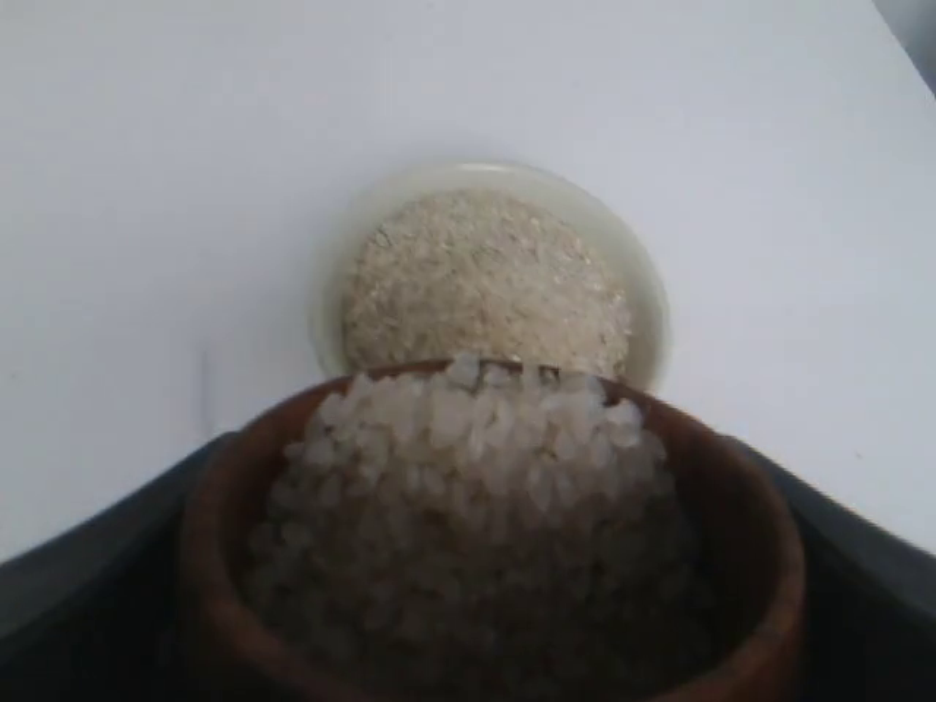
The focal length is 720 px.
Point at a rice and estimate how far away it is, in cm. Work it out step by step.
Position in the image: (473, 534)
Endpoints: (256, 527), (688, 527)
Size in pixels = 688 - 256 = 432 px
Physical size ≈ 6.2 cm
Distance = focal length · physical size / size in pixels = 720 · 6.2 / 432 = 10.3 cm
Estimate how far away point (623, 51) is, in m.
0.398
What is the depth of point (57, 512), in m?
0.250
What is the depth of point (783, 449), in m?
0.290
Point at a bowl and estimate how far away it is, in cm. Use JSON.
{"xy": [742, 519], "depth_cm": 9.6}
